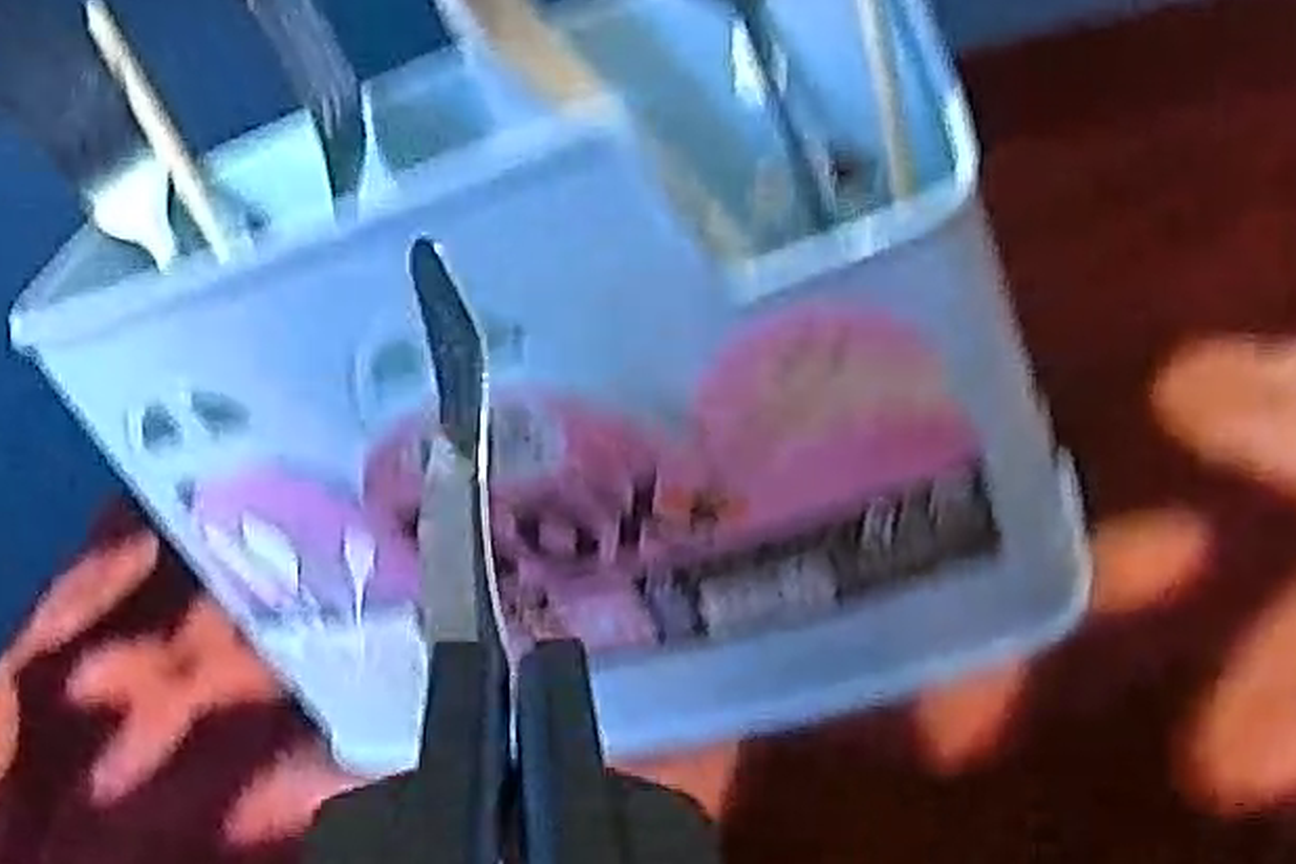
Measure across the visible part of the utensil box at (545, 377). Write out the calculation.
Real size: about 15.8 cm
Edges: (431, 57), (676, 745)
Size in the image = sqrt((676 - 431)^2 + (745 - 57)^2) = 730 px
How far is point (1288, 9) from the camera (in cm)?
38.3
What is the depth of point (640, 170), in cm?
20.2
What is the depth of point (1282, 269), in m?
0.29
